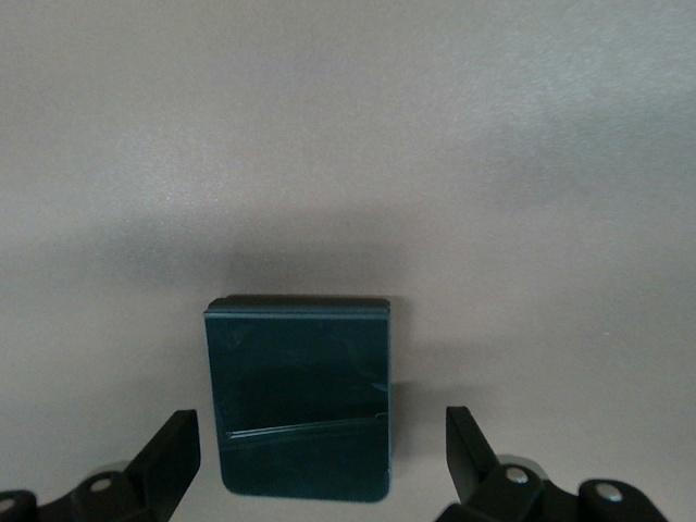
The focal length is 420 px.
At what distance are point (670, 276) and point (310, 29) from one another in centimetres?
16.1

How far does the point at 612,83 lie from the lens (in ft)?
0.474

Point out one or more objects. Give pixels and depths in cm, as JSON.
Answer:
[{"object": "phone", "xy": [299, 397], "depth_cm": 16.5}]

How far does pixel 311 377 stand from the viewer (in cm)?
16.3

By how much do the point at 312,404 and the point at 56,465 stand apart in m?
0.144

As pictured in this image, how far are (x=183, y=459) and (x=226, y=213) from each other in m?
0.091

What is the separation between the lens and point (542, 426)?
6.83 inches

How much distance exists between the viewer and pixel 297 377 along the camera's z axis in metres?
0.163

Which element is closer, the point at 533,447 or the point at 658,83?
the point at 658,83

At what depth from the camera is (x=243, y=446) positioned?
6.78 inches

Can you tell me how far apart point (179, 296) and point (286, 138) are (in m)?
0.081

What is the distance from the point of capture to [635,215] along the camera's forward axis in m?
0.153

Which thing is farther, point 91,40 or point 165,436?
point 91,40

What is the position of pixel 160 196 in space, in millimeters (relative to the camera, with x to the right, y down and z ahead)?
(-78, -27, 172)

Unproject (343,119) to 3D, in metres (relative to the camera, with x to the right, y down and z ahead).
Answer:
(-0.003, -0.054, 0.158)

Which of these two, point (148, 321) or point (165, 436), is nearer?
point (165, 436)

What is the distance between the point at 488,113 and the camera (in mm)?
151

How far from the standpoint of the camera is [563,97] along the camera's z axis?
14.7cm
